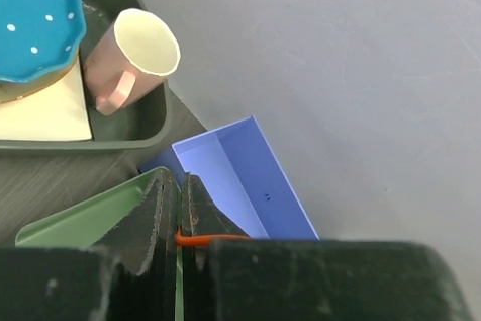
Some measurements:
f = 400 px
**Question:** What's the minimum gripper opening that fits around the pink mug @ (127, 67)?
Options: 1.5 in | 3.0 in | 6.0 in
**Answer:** 3.0 in

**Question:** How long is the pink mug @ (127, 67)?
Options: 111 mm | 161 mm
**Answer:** 111 mm

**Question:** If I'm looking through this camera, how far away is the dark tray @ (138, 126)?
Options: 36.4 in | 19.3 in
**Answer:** 19.3 in

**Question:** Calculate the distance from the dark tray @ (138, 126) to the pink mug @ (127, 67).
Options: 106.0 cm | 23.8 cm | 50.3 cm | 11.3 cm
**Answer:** 11.3 cm

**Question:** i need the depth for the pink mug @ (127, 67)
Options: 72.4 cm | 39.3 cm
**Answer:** 39.3 cm

